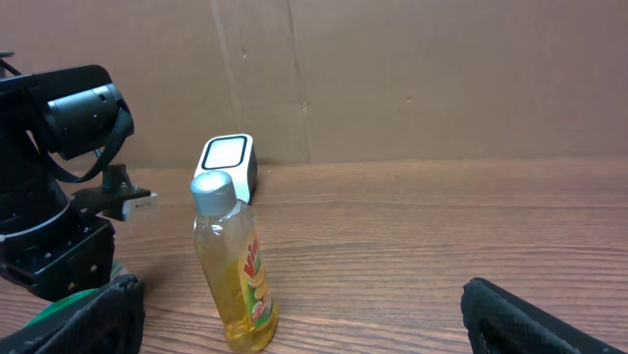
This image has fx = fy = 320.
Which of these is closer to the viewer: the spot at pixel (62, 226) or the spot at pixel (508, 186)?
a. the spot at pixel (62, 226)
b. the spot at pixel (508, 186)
a
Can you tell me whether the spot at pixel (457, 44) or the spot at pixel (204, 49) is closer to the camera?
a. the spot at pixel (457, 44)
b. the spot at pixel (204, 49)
a
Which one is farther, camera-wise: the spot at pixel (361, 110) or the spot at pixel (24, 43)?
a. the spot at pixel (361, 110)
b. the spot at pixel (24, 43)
b
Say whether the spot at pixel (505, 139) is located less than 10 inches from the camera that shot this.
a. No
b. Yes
a
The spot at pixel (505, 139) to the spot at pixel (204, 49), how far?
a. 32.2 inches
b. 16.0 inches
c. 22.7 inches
c
